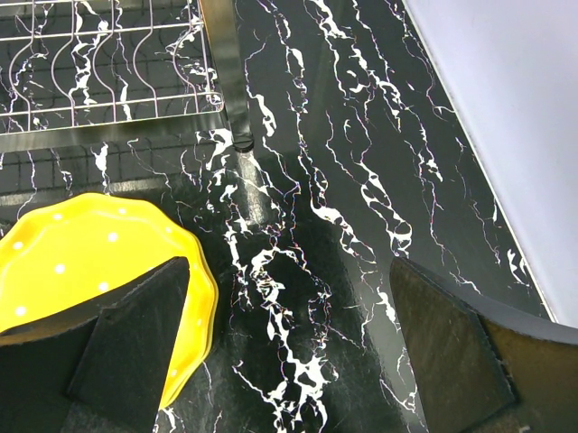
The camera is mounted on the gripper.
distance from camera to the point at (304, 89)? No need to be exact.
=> around 16 in
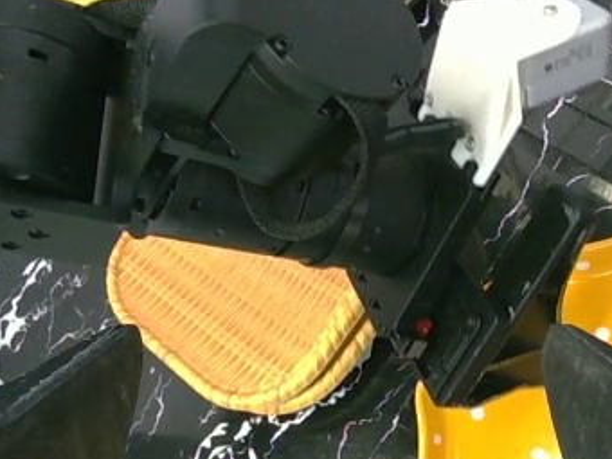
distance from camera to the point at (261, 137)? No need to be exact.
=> around 8 in
